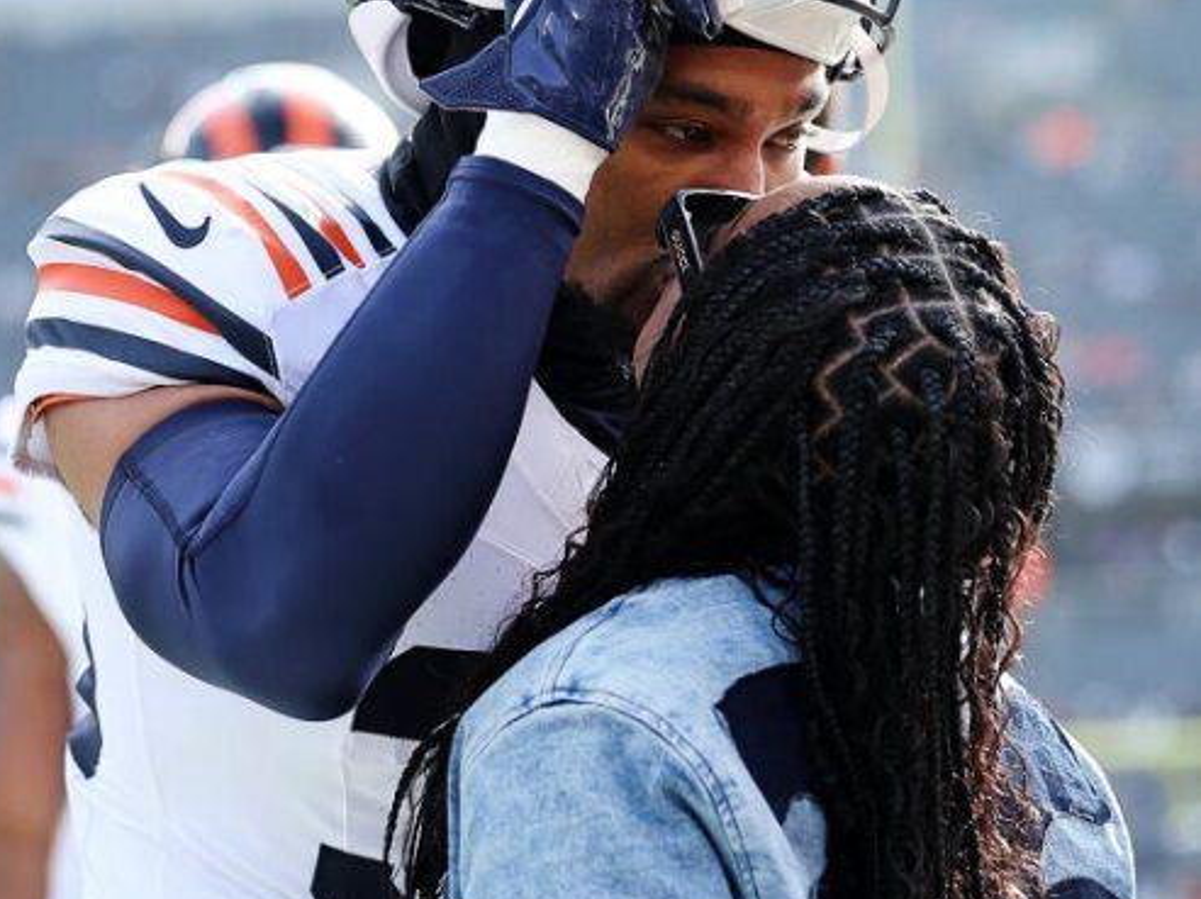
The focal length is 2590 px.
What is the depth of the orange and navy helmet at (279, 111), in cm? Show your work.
Edges: (162, 138), (395, 124)
True span ≈ 36.6 cm
Apparent span = √((395 − 162)² + (138 − 124)²) = 233 px
Distance = focal length × true span ÷ apparent span = 2590 × 36.6 ÷ 233 = 406.8 cm
